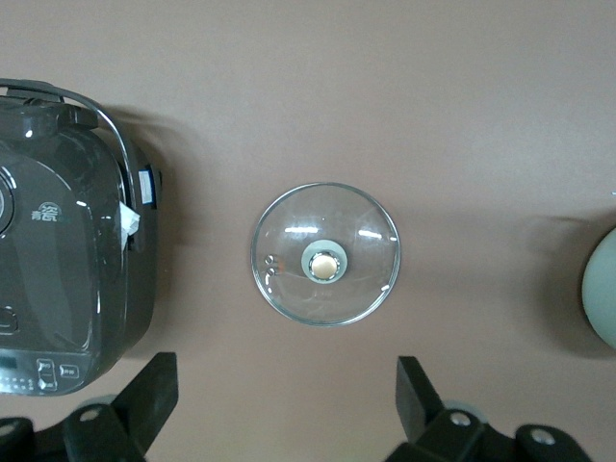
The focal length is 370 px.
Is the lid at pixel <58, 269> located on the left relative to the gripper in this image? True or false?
True.

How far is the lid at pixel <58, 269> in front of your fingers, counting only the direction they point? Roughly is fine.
26 centimeters.

